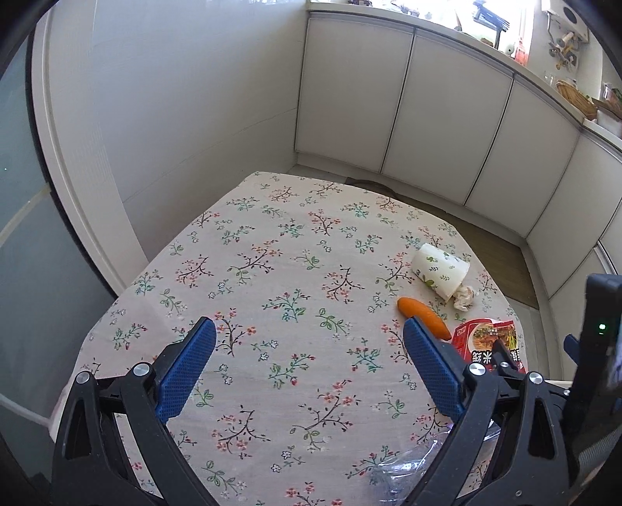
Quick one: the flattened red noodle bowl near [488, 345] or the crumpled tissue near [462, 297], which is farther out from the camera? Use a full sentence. Out of the crumpled tissue near [462, 297] and the flattened red noodle bowl near [488, 345], the one further from the camera is the crumpled tissue.
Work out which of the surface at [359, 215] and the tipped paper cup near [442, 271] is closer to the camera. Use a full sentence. Depth-wise, of the surface at [359, 215] and the tipped paper cup near [442, 271], the nearer is the tipped paper cup near [442, 271].
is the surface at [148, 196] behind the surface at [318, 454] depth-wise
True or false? True
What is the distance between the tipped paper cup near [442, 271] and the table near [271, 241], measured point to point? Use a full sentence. The tipped paper cup near [442, 271] and the table near [271, 241] sit about 24.7 cm from each other.
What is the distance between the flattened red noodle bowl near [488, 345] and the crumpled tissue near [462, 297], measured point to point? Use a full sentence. The distance separating the flattened red noodle bowl near [488, 345] and the crumpled tissue near [462, 297] is roughly 10.1 cm.
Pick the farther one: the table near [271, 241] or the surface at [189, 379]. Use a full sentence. Comparing the surface at [189, 379] and the table near [271, 241], the more distant object is the table near [271, 241].
